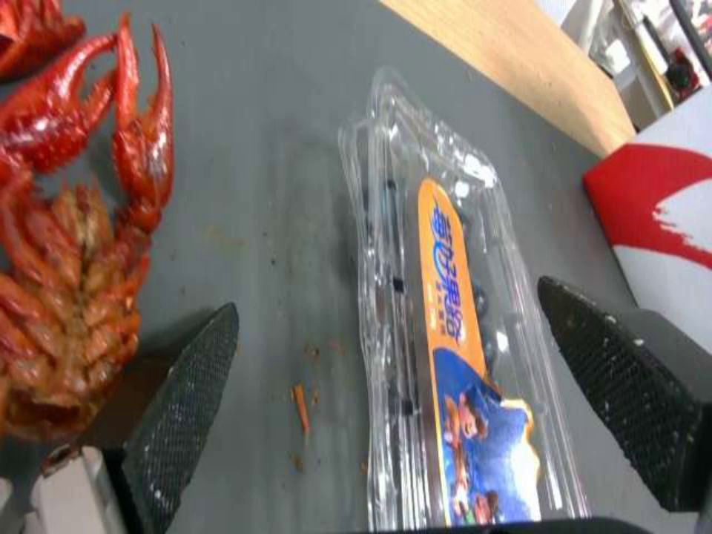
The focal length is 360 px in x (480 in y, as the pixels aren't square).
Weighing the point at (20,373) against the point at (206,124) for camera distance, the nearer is the point at (20,373).
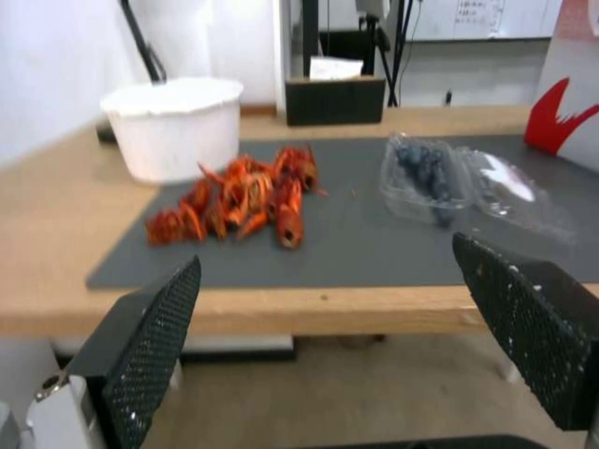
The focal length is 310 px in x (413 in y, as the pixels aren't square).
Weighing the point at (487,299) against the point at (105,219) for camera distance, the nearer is the point at (487,299).
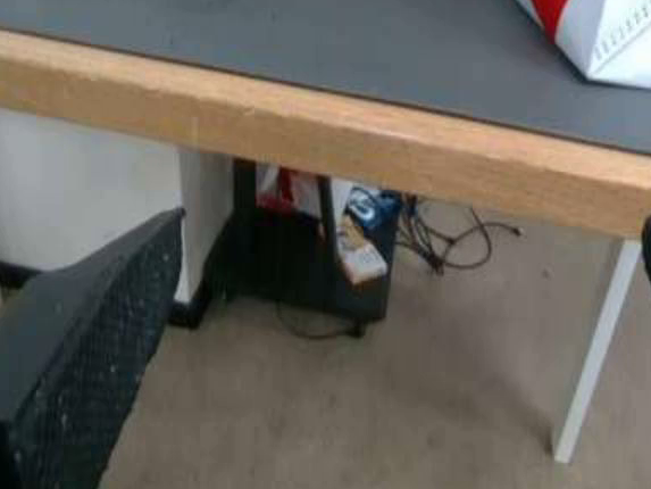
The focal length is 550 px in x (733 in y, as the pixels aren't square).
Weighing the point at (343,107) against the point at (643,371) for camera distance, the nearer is the point at (343,107).
